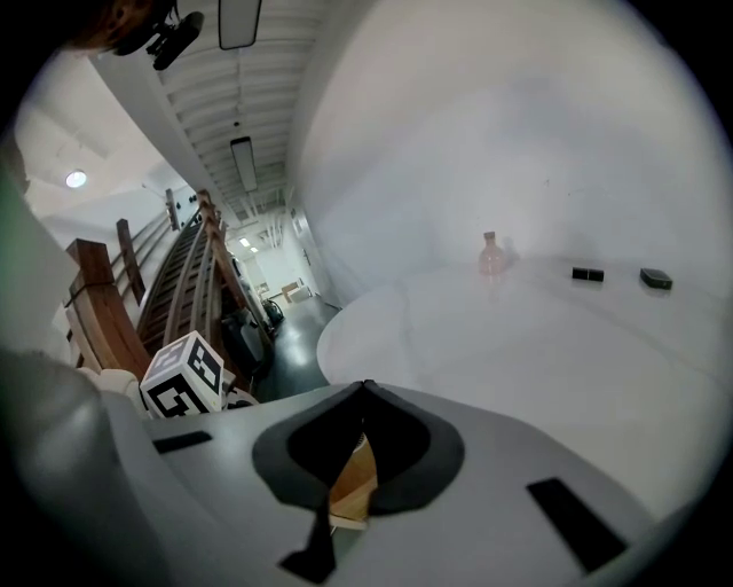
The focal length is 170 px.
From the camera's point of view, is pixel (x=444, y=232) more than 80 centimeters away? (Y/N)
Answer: N
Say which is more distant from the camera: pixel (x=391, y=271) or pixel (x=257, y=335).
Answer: pixel (x=257, y=335)
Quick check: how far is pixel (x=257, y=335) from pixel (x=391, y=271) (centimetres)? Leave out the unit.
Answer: 165.0
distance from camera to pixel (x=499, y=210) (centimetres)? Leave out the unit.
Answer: 42.0
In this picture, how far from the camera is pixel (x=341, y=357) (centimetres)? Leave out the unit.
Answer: 29.5
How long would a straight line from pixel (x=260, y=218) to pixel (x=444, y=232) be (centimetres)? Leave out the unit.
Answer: 384.9
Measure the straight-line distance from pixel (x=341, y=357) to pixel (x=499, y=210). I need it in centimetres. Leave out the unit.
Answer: 59.9
